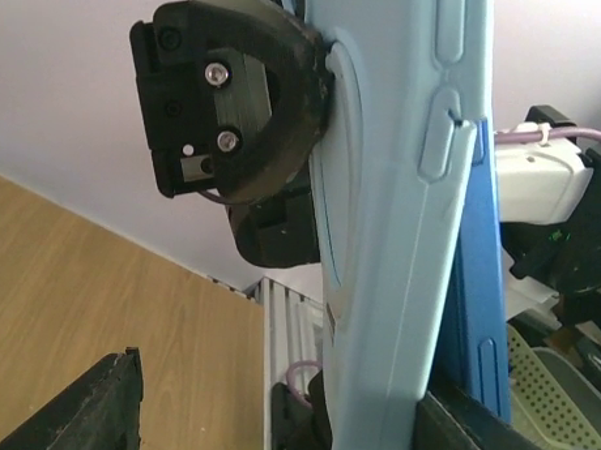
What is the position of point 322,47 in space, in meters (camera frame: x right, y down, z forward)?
(0.005, -0.038, 0.107)

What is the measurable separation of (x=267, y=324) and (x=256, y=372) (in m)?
0.097

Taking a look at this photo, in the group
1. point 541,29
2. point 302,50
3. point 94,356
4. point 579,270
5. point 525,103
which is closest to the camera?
point 302,50

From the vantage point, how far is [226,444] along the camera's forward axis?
0.553m

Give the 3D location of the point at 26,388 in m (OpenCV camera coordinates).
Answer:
(-0.252, 0.151, 0.457)

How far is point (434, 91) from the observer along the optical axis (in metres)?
0.070

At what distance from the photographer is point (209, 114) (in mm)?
165

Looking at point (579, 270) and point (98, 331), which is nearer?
point (579, 270)

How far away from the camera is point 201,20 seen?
155 millimetres

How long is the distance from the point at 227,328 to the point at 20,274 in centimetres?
27.3

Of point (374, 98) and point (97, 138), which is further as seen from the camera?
point (97, 138)

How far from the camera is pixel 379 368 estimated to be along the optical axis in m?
0.081

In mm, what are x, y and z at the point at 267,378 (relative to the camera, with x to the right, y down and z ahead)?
(-44, 198, 668)

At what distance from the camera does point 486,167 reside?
0.076 meters

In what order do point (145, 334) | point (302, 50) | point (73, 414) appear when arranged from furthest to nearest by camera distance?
point (145, 334) > point (302, 50) > point (73, 414)

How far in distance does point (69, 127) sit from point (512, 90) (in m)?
0.600

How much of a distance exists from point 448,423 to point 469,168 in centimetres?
3.4

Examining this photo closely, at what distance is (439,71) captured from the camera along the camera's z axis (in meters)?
0.069

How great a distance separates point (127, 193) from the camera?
73.2 centimetres

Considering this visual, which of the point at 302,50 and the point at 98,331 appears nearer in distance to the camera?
the point at 302,50

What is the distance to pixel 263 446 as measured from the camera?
583 mm

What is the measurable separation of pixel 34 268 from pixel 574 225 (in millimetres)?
530

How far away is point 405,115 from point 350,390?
0.043 metres
